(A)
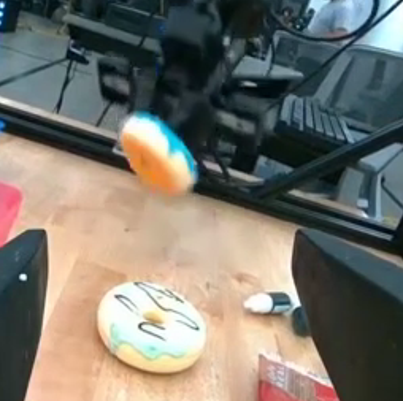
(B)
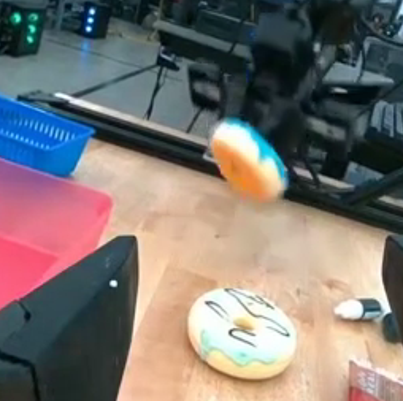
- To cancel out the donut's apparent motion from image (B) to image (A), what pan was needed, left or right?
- left
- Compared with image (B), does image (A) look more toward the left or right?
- right
